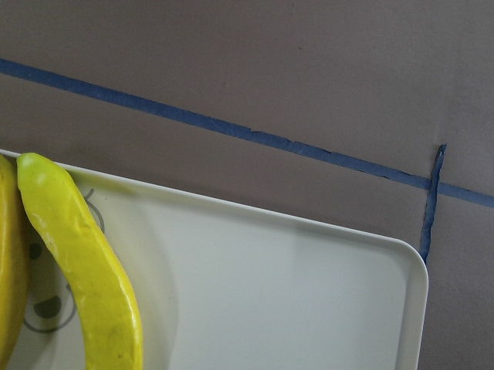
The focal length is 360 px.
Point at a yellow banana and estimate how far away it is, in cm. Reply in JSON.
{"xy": [14, 252], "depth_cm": 20.7}
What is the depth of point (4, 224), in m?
0.20
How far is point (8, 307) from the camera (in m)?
0.20
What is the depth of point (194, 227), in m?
0.26
